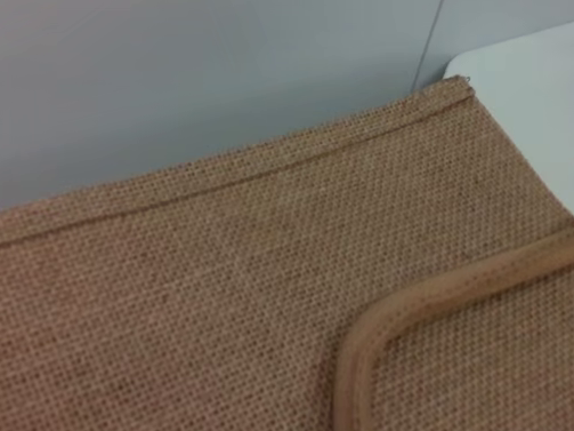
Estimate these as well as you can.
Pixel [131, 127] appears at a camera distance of 315 millimetres.
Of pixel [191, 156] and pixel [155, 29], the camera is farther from pixel [191, 156].
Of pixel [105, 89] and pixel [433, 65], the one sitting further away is pixel [433, 65].
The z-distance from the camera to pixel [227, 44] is 316 millimetres.
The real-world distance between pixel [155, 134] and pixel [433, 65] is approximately 189 millimetres.
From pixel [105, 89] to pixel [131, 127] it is 27 millimetres.
